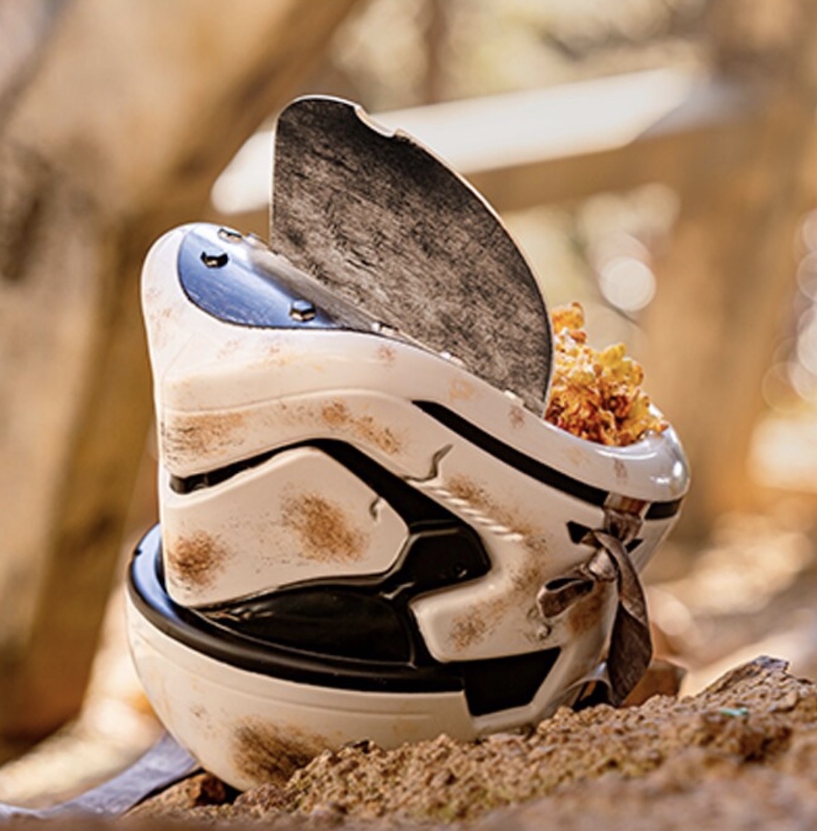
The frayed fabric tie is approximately 36 mm in width.
